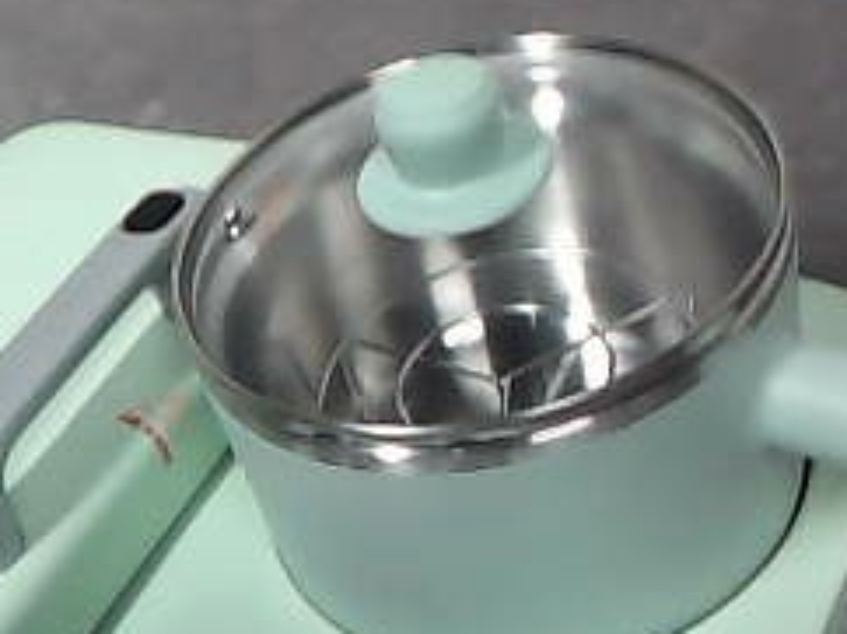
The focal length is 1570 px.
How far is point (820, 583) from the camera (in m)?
0.402
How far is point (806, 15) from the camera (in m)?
0.673
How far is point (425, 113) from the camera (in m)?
0.372
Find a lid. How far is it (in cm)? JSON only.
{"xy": [488, 253], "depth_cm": 40.3}
